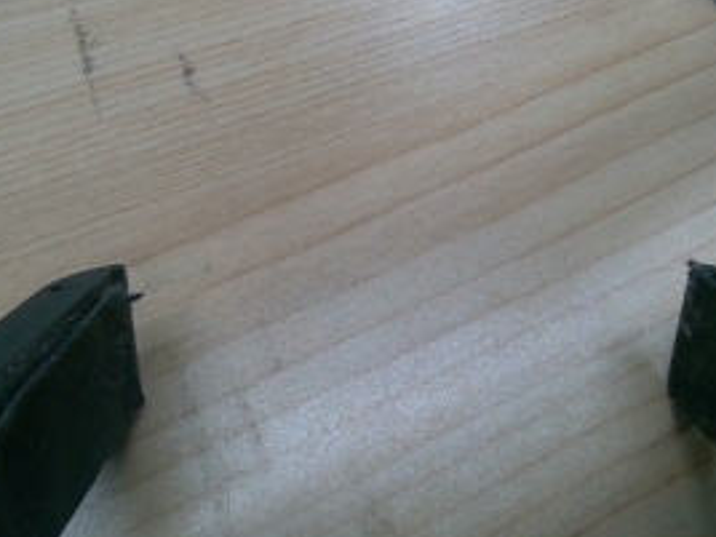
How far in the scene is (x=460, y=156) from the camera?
121 millimetres

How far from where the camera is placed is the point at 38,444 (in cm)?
6.2

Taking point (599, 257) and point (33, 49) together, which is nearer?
point (599, 257)

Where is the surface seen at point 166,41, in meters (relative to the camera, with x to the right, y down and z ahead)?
(-0.045, -0.054, 0.134)

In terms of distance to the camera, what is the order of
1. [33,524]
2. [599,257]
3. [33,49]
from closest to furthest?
1. [33,524]
2. [599,257]
3. [33,49]

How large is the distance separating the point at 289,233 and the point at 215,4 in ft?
0.224

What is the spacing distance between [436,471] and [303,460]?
0.071 ft

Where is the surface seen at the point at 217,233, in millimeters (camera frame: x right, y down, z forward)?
(-27, -7, 112)

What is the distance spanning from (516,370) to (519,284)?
16 millimetres

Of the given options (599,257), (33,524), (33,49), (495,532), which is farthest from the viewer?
(33,49)

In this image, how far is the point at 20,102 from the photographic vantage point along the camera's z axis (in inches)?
4.95

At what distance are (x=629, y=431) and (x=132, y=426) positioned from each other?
8.2 centimetres

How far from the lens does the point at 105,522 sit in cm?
9.0

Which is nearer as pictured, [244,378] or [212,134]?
[244,378]

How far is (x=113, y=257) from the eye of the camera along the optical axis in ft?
0.360

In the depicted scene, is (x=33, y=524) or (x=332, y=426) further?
(x=332, y=426)

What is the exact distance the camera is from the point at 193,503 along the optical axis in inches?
3.59

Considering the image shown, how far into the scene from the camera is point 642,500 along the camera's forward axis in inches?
3.64

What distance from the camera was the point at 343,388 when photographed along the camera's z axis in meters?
0.100

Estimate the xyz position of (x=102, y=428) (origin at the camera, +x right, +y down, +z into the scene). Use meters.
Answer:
(-0.034, 0.021, 0.076)

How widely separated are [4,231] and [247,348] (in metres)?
0.056

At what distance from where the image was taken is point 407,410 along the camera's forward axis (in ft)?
0.322

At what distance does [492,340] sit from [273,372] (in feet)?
0.127
